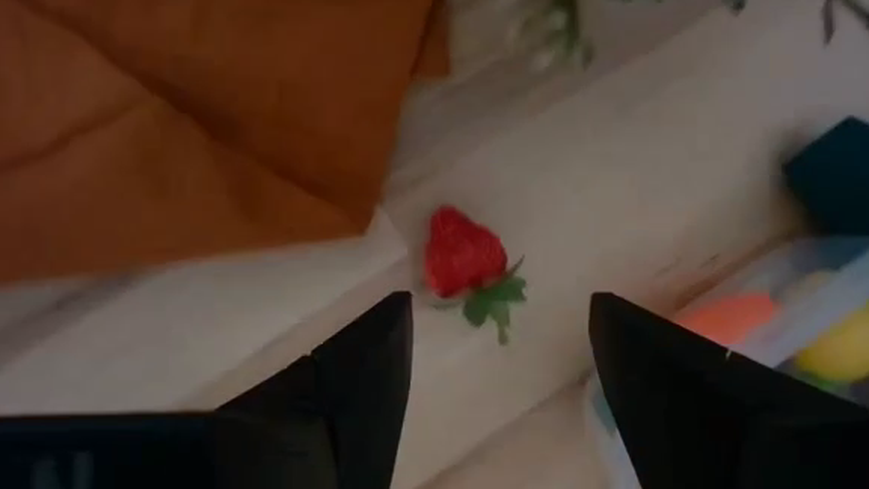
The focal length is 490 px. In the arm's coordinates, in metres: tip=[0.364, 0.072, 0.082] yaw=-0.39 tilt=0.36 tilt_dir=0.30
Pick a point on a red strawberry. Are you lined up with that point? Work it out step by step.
Red strawberry: pixel (463, 249)
Going straight down, the gripper lands at: (434, 263)
Error right in the picture ≈ 0.010 m
Error up in the picture ≈ 0.005 m
Picture right, in the arm's axes = (cos(yaw), sin(yaw)) = (cos(-0.39), sin(-0.39)) = (0.925, -0.380)
Picture up, in the arm's axes = (-sin(yaw), cos(yaw)) = (0.380, 0.925)
Move = error right · picture right + error up · picture up = 0.010 · (0.925, -0.380) + 0.005 · (0.380, 0.925) = (0.011, 0.001) m
Target = tip + move = (0.364, 0.072) + (0.011, 0.001) = (0.375, 0.073) m
Length of the move = √(0.011² + 0.001²) = 0.011 m
Lined up (within 0.02 m)? 0.011 < 0.02, so yes
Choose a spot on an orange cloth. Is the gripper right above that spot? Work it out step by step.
Orange cloth: pixel (171, 94)
Going straight down, the gripper lands at: (434, 263)
Error right in the picture ≈ -0.084 m
Error up in the picture ≈ 0.057 m
Picture right, in the arm's axes = (cos(yaw), sin(yaw)) = (cos(-0.39), sin(-0.39)) = (0.925, -0.380)
Picture up, in the arm's axes = (-sin(yaw), cos(yaw)) = (0.380, 0.925)
Move = error right · picture right + error up · picture up = -0.084 · (0.925, -0.380) + 0.057 · (0.380, 0.925) = (-0.056, 0.085) m
Target = tip + move = (0.364, 0.072) + (-0.056, 0.085) = (0.308, 0.157) m
Length of the move = √((-0.056)² + 0.085²) = 0.102 m
Lined up (within 0.02 m)? 0.102 ≥ 0.02, so no
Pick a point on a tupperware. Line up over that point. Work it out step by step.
Tupperware: pixel (771, 334)
Going straight down, the gripper lands at: (434, 263)
Error right in the picture ≈ 0.108 m
Error up in the picture ≈ -0.023 m
Picture right, in the arm's axes = (cos(yaw), sin(yaw)) = (cos(-0.39), sin(-0.39)) = (0.925, -0.380)
Picture up, in the arm's axes = (-sin(yaw), cos(yaw)) = (0.380, 0.925)
Move = error right · picture right + error up · picture up = 0.108 · (0.925, -0.380) + (-0.023) · (0.380, 0.925) = (0.091, -0.062) m
Target = tip + move = (0.364, 0.072) + (0.091, -0.062) = (0.455, 0.010) m
Length of the move = √(0.091² + (-0.062)²) = 0.110 m
Lined up already (within 0.02 m)? 0.110 ≥ 0.02, so no
